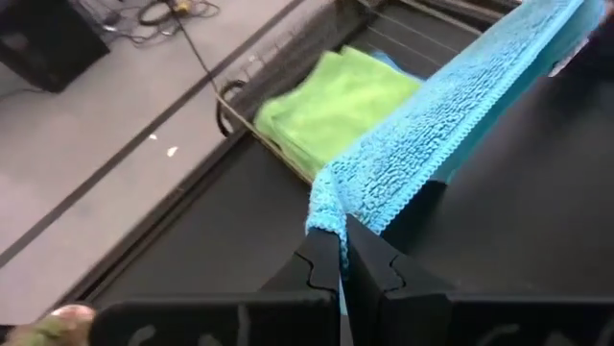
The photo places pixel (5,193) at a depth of 1.70 m.
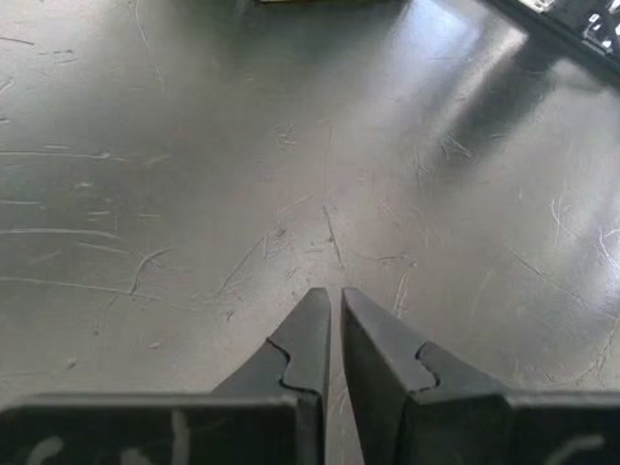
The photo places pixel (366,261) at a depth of 0.17 m.
